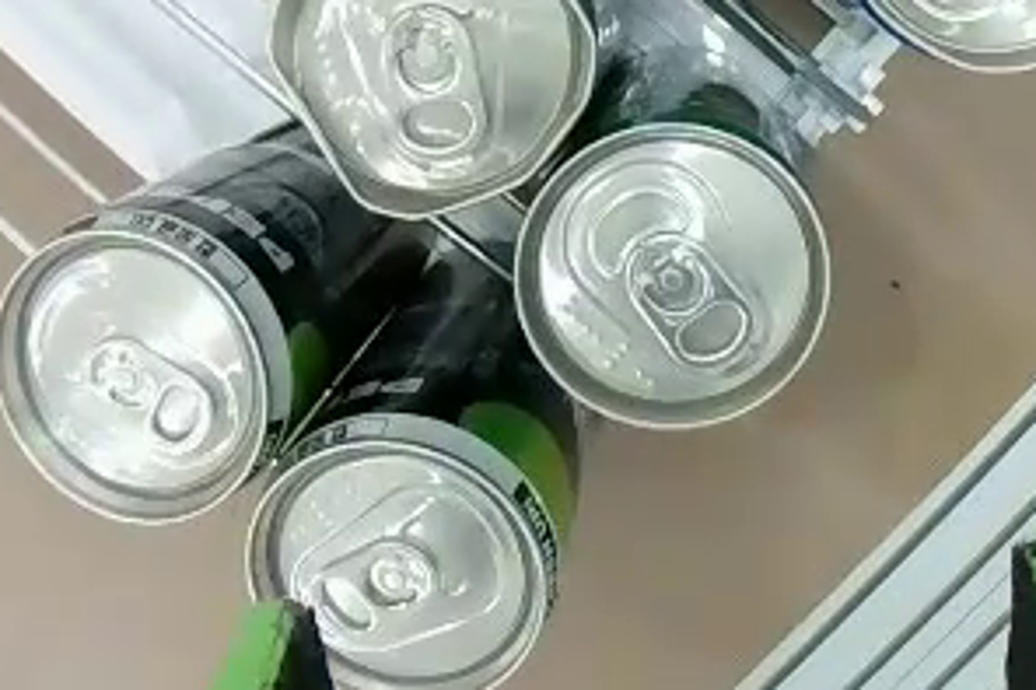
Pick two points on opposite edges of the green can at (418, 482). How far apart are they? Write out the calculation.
Real span ≈ 4.9 cm
Edge pixels: (327, 416), (559, 586)
Apparent span = √((559 - 327)² + (586 - 416)²) = 288 px
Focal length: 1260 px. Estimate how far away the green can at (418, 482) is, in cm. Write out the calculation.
Distance = focal length · real span / apparent span = 1260 · 4.9 / 288 = 21.4 cm
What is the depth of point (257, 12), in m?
0.324
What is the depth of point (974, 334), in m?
0.355
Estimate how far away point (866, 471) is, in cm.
36.3
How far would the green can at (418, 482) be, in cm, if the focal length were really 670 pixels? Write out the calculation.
Distance = focal length · real span / apparent span = 670 · 4.9 / 288 = 11.4 cm
